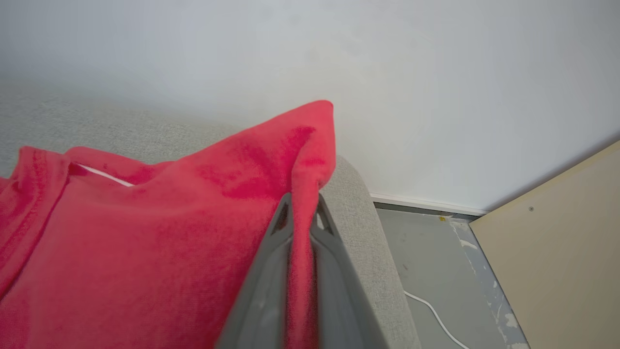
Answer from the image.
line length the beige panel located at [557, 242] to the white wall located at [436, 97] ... 57.1 centimeters
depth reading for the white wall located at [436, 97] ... 46.1 centimeters
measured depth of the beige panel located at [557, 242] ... 62.0 centimeters
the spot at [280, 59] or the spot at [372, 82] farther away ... the spot at [372, 82]
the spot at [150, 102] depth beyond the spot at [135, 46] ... 6.9 centimeters
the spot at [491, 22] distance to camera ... 35.5 centimeters
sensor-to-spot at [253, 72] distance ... 37.0 centimeters
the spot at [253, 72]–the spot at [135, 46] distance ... 15.9 centimeters
